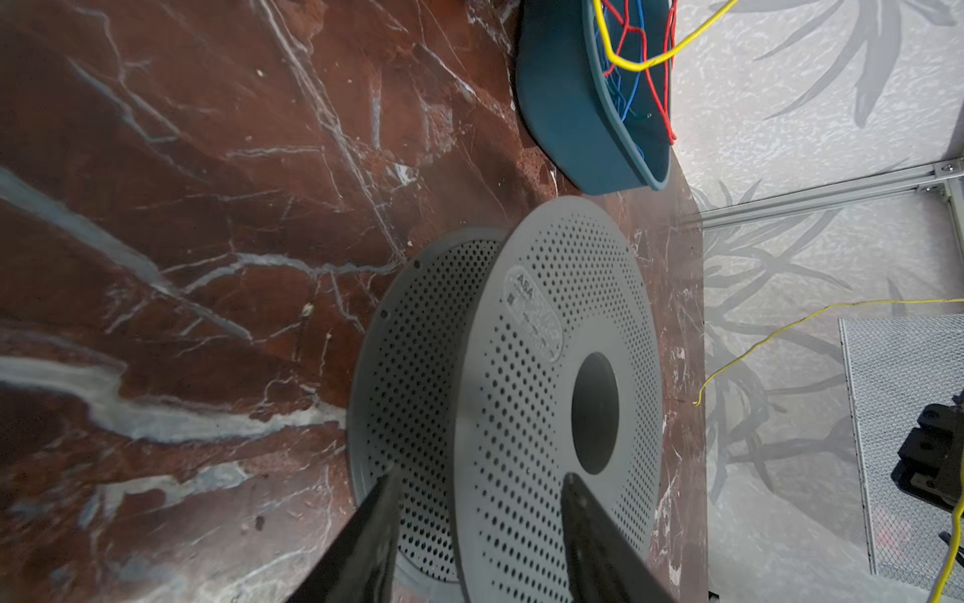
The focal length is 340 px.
- Where is the grey spool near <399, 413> relative to the blue bin near <610, 154> in the image, left or right?
a: right b: left
- b
- Using the blue bin near <610, 154> as the baseline, is the grey spool closer to the camera or farther from it?
a: closer b: farther
- a
- Image-space vertical direction needed to move the grey spool onto the blue bin near <610, 154>: up or down?
a: up b: down
- a
